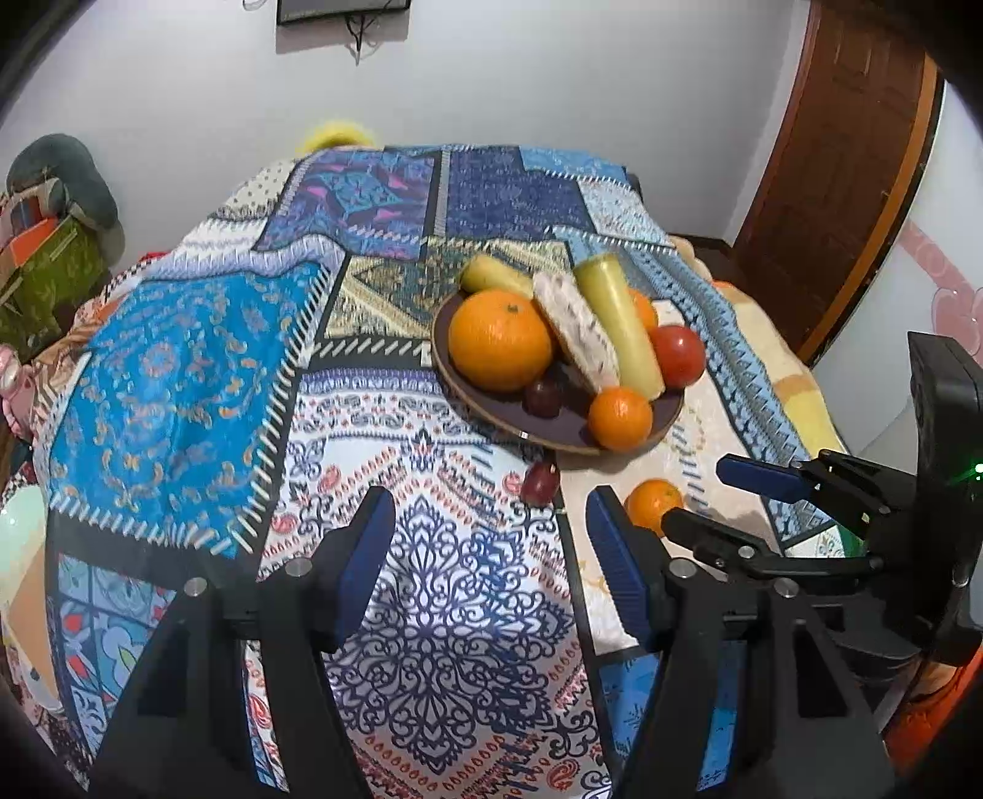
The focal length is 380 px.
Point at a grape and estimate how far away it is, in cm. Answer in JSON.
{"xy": [541, 483], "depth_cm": 20.7}
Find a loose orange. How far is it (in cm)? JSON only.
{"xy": [653, 504], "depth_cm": 19.2}
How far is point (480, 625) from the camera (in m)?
0.159
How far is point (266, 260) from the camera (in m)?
0.315
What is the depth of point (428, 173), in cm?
47.6
